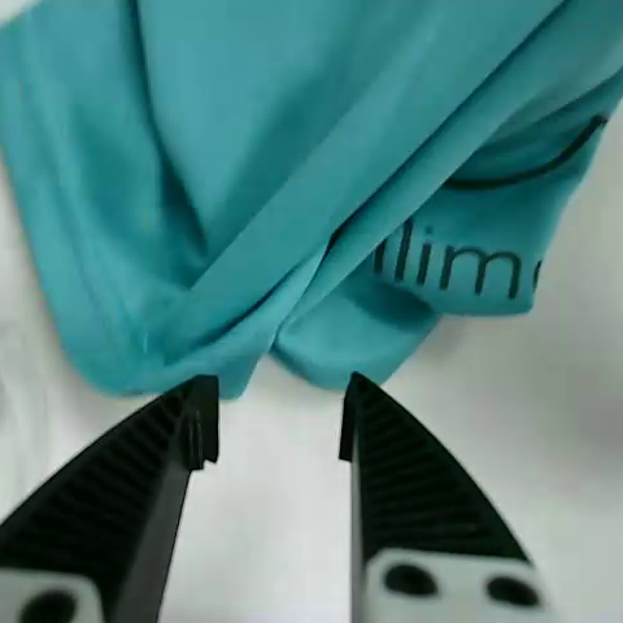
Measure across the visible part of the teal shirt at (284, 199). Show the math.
True size ≈ 17.4 cm
Opposite edges: (16, 199), (569, 199)
Apparent size = 569 - 16 = 553 px
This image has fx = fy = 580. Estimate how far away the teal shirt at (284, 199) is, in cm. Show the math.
Depth = focal length · true size / apparent size = 580 · 17.4 / 553 = 18.2 cm
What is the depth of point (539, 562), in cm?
20.2
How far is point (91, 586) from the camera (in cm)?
7.2
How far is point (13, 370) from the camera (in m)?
0.199
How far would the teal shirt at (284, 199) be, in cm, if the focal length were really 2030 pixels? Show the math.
Depth = focal length · true size / apparent size = 2030 · 17.4 / 553 = 63.9 cm
